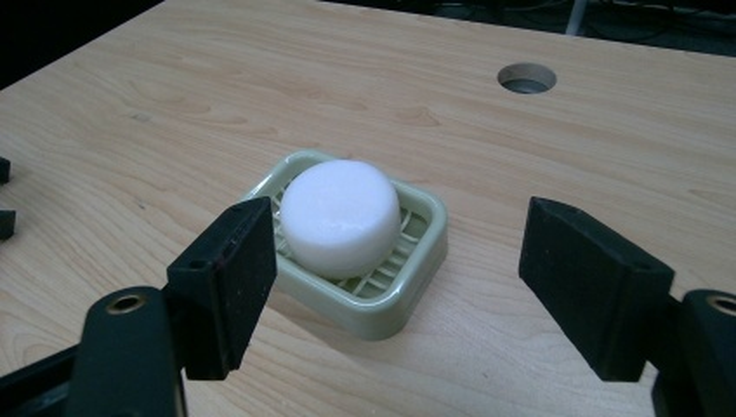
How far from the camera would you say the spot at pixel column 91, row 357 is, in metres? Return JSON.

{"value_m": 0.053}

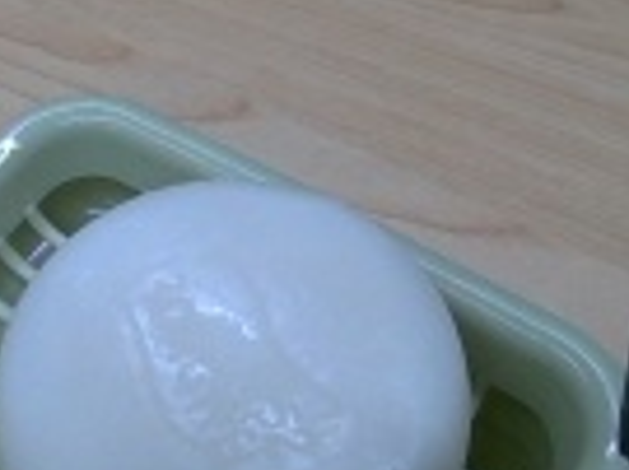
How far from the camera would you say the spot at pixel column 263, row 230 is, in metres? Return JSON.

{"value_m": 0.143}

